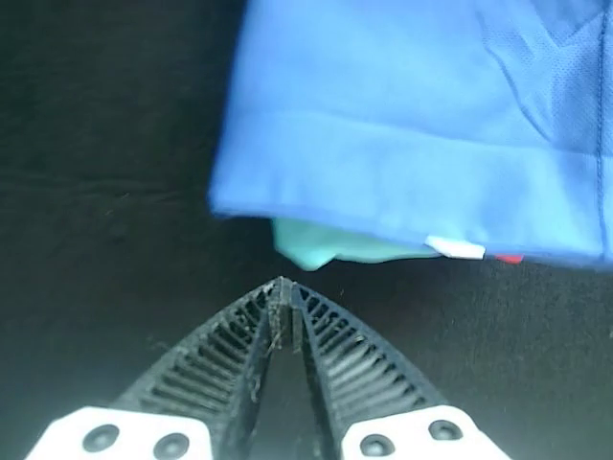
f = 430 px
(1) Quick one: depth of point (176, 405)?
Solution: approx. 84 millimetres
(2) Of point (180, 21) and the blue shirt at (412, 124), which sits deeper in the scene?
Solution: point (180, 21)
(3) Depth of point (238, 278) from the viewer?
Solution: approx. 257 millimetres
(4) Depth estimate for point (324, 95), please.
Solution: approx. 180 millimetres
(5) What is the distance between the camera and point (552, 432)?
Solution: approx. 288 millimetres
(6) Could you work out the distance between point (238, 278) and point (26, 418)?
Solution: approx. 135 millimetres
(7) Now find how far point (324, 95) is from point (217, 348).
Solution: approx. 118 millimetres
